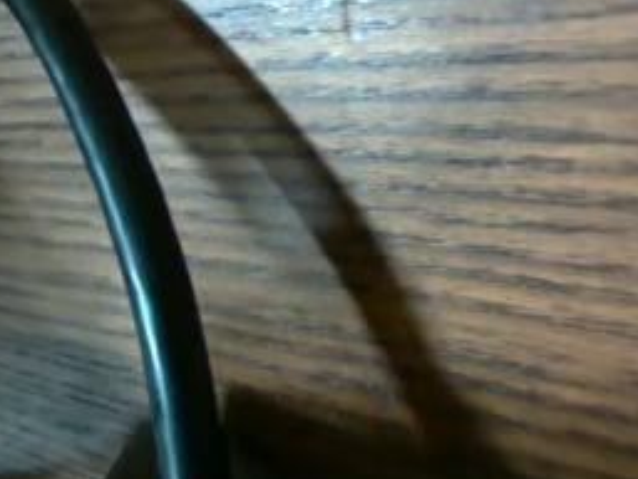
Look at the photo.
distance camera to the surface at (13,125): 97 mm.
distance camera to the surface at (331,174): 77 mm.
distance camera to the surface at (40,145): 96 mm.
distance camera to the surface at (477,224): 71 mm.
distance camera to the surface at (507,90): 66 mm.
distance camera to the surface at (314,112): 75 mm.
